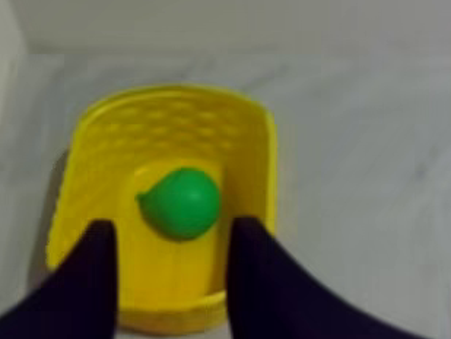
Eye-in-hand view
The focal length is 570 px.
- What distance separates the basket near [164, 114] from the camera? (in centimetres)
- The basket near [164, 114] sits 59.7 centimetres from the camera.
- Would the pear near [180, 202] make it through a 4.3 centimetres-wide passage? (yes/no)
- no
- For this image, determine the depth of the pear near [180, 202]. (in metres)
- The pear near [180, 202] lies at roughly 0.558 metres from the camera.
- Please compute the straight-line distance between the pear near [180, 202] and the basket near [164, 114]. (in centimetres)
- Going straight from the pear near [180, 202] to the basket near [164, 114] covers 9.7 centimetres.
